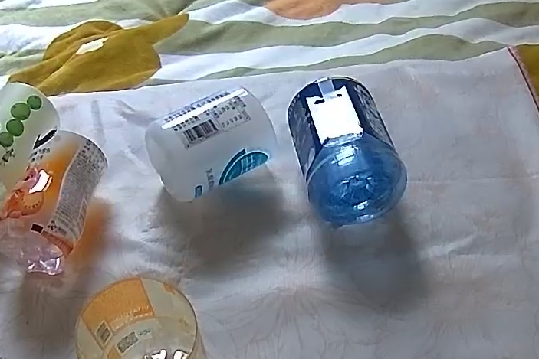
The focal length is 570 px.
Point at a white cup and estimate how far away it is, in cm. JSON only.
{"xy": [215, 142], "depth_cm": 36.7}
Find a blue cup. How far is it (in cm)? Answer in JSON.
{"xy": [349, 158], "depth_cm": 35.2}
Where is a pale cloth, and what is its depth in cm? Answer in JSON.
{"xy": [376, 318], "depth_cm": 34.6}
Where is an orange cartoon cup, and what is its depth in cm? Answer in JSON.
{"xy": [54, 203], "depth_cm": 33.7}
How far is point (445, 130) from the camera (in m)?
0.440
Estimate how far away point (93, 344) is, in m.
0.262
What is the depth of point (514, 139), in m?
0.429
